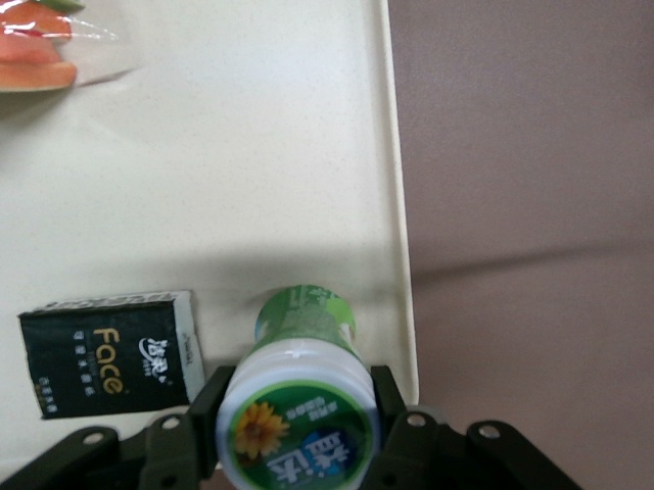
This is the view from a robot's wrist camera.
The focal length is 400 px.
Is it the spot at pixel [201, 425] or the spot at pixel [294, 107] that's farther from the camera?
The spot at pixel [294, 107]

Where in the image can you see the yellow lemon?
I don't see a yellow lemon.

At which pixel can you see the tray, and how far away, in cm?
[306, 153], 19.3 centimetres

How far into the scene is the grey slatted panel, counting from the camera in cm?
I can't find the grey slatted panel in this picture.

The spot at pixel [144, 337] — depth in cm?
Approx. 17.6 centimetres

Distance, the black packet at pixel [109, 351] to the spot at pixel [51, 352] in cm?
Approx. 2.7 centimetres

